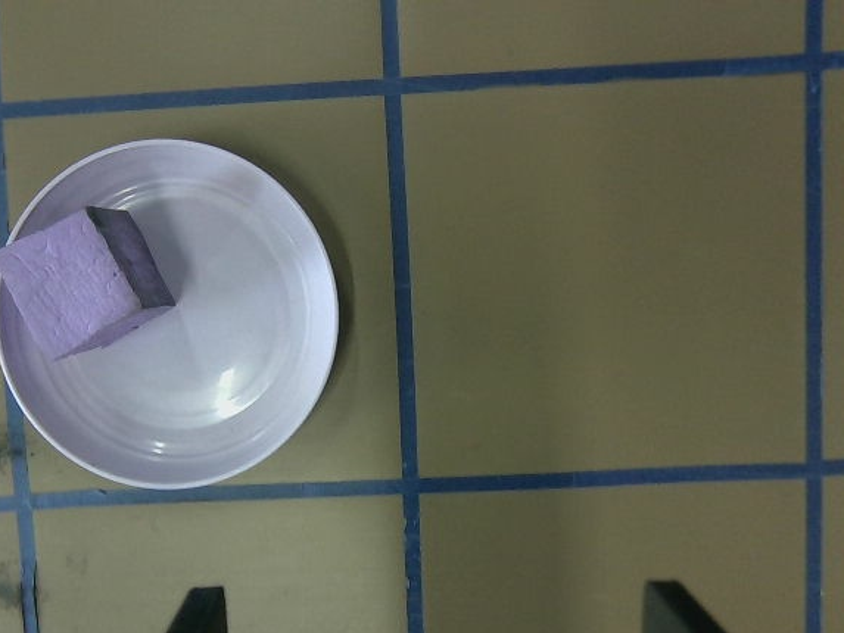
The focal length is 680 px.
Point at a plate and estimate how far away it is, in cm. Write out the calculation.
Position in the image: (240, 368)
Opposite edges: (164, 140), (164, 487)
Apparent span = 487 - 140 = 347 px
Actual span ≈ 19.7 cm
Distance = focal length * actual span / apparent span = 680 * 19.7 / 347 = 38.6 cm
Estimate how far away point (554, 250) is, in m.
0.400
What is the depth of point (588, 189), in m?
0.397
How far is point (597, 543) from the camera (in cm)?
41.0
